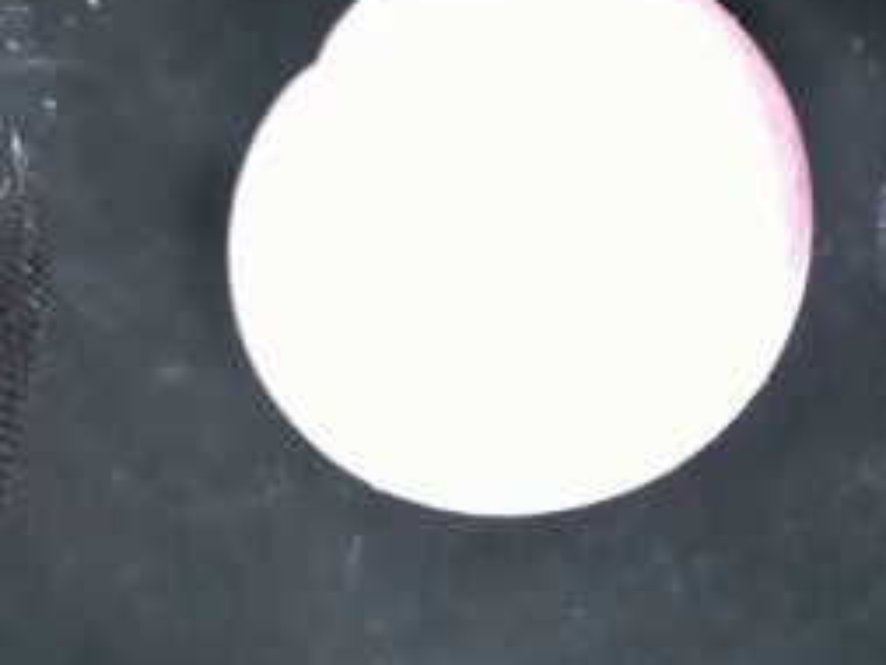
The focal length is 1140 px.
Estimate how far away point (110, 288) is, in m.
0.162
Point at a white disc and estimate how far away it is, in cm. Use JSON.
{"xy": [520, 218], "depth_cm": 11.3}
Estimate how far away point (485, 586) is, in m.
0.186
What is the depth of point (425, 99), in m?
0.115
